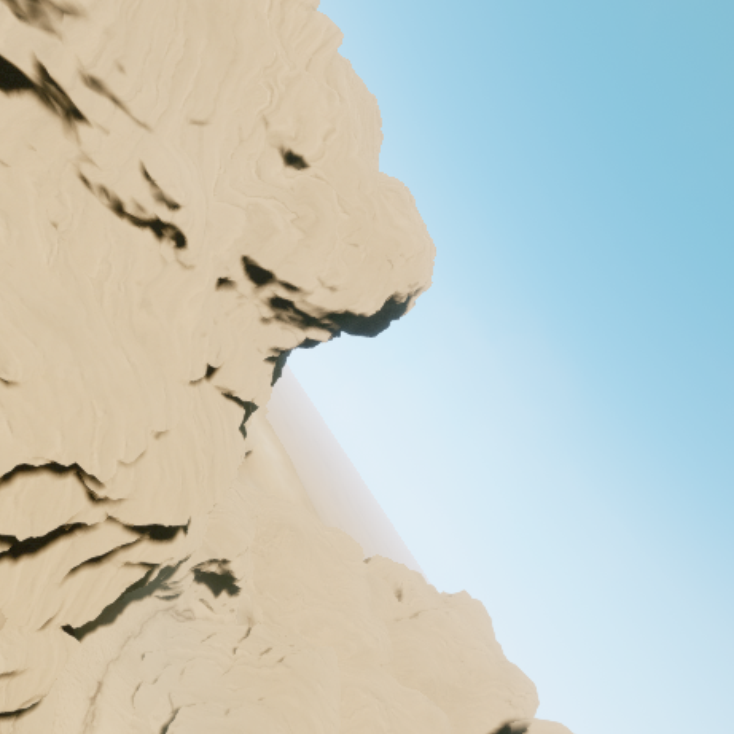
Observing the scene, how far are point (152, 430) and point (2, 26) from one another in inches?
905

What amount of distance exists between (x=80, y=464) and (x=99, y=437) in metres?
1.69

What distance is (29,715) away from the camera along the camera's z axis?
105ft

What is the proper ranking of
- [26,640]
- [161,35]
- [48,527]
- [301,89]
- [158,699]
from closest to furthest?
1. [48,527]
2. [26,640]
3. [161,35]
4. [301,89]
5. [158,699]

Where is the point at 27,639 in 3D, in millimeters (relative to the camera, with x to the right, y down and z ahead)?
(-19374, 15492, 27461)

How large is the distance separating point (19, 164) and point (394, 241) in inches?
1014

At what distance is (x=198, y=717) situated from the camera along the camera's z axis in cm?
4093

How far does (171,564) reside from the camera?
42206mm

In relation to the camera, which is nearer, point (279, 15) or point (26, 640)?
point (26, 640)

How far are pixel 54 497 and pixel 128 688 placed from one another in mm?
25720

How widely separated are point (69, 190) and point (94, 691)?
37261 mm

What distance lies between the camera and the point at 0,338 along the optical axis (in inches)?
935

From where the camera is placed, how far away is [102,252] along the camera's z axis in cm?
3005

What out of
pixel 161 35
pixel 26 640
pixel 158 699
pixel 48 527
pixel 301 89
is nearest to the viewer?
pixel 48 527

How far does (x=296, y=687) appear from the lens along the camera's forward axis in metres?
46.9

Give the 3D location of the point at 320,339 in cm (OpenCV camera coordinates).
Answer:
(-391, -218, 4101)

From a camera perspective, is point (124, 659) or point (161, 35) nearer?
point (161, 35)

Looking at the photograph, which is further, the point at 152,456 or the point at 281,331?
the point at 281,331

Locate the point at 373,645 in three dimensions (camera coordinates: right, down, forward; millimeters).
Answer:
(637, 42732, 77923)

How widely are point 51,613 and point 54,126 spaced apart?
28.4 m

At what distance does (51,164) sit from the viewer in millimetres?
28611

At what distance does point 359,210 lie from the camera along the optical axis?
1555 inches

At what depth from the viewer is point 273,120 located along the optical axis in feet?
123
